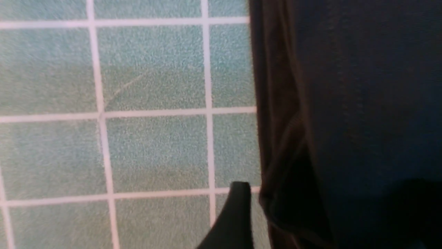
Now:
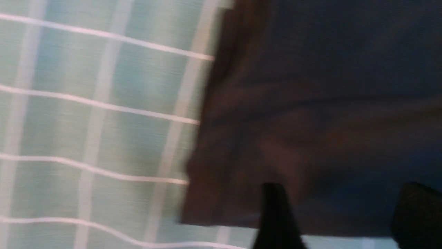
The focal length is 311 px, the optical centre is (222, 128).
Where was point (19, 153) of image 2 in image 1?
out of view
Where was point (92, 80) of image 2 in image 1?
out of view
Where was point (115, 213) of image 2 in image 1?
out of view
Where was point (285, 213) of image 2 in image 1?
on the gripper
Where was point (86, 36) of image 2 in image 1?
out of view
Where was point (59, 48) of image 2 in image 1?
out of view
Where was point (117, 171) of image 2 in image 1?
out of view
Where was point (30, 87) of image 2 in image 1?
out of view
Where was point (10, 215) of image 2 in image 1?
out of view
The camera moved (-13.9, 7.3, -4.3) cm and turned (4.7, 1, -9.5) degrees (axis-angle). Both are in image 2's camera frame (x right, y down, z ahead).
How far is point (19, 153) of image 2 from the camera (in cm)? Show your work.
Same point in image 1: out of view, so can't triangulate
Estimated depth ≈ 18.3 cm
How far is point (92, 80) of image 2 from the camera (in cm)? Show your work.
Same point in image 1: out of view, so can't triangulate
Estimated depth ≈ 17.7 cm
